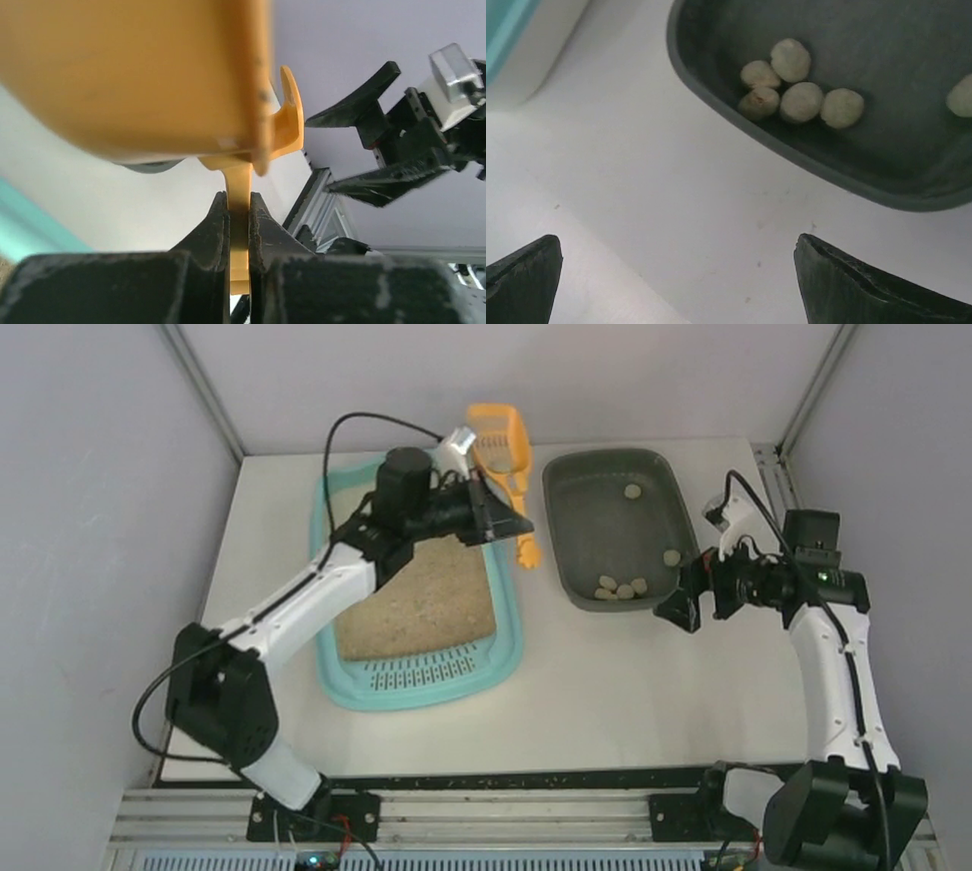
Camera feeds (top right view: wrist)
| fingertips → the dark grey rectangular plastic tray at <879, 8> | 28.8 centimeters |
